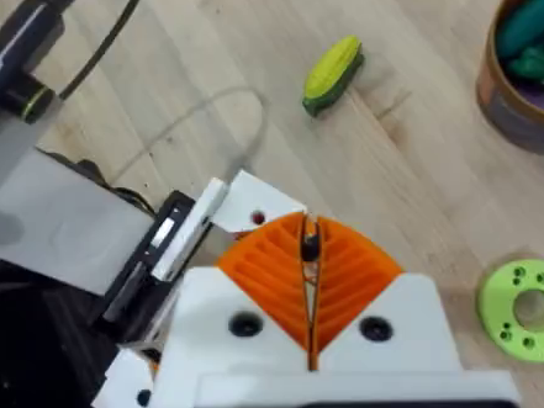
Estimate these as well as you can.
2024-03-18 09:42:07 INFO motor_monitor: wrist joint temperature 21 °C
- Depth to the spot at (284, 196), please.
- 29.2 cm from the camera.
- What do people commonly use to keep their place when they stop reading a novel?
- A bookmark
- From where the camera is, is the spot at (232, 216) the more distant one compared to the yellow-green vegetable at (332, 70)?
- No.
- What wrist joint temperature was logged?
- The logged wrist joint temperature was 21 °C.
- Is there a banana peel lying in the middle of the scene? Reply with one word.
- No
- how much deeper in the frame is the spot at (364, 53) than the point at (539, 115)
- The spot at (364, 53) sits 14.0 cm further back.
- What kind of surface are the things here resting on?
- They are resting on a pale surface with a wood grain.
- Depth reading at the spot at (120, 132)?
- I'd estimate 53.1 cm.
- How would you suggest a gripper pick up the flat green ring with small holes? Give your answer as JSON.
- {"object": "green ring", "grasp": "pinch the rim with one finger inside the center hole and one outside", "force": "gentle"}
